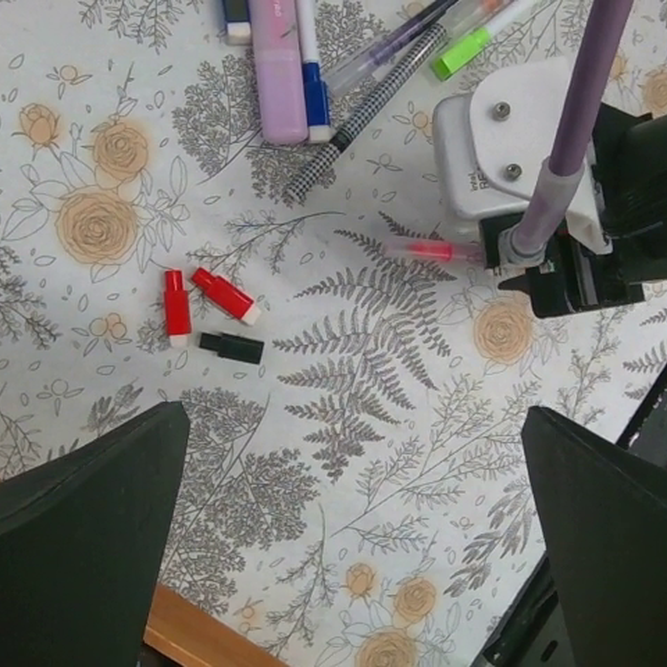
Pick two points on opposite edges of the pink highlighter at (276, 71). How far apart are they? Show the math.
Physical span ~ 2.3 cm
Edge pixels: (256, 73), (300, 69)
Apparent span = sqrt((300 - 256)**2 + (73 - 69)**2) = 44 px
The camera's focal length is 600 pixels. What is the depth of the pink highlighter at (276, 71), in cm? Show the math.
Distance from the camera = focal length * physical span / apparent span = 600 * 2.3 / 44 = 31.4 cm
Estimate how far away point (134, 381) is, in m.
0.317
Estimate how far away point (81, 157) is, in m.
0.301
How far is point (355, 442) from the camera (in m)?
0.351
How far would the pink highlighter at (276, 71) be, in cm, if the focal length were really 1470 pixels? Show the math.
Distance from the camera = focal length * physical span / apparent span = 1470 * 2.3 / 44 = 76.8 cm
